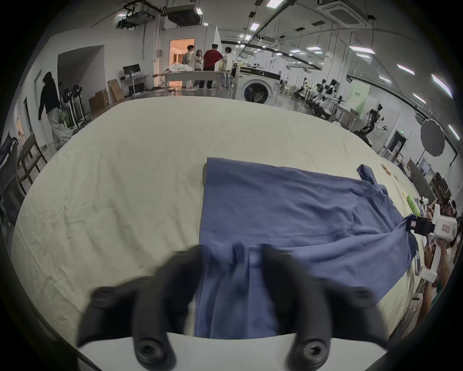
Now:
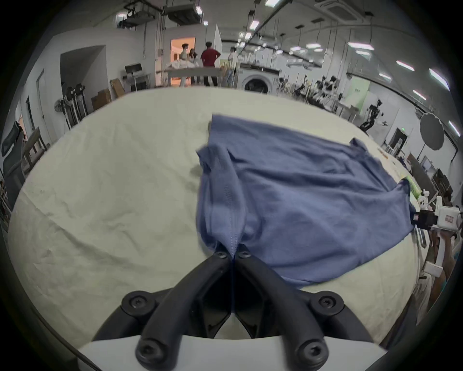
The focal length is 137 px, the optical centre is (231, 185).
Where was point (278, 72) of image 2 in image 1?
[278, 77]
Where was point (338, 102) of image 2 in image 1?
[338, 105]
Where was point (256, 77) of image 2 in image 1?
[256, 81]
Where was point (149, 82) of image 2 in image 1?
[147, 83]
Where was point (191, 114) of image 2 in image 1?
[182, 148]
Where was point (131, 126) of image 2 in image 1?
[115, 166]
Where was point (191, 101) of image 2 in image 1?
[184, 122]
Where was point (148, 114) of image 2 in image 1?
[135, 146]
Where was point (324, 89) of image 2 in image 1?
[324, 93]
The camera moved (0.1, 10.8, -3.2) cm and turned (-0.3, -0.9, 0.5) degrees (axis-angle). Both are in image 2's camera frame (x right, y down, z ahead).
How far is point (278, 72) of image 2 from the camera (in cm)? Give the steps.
Same point in image 1: (278, 77)
Lens distortion: too large to triangulate
Estimated depth ~ 145.9 cm
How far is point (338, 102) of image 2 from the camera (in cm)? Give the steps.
Same point in image 1: (338, 105)
Lens distortion: too large to triangulate
Estimated depth ~ 334.7 cm
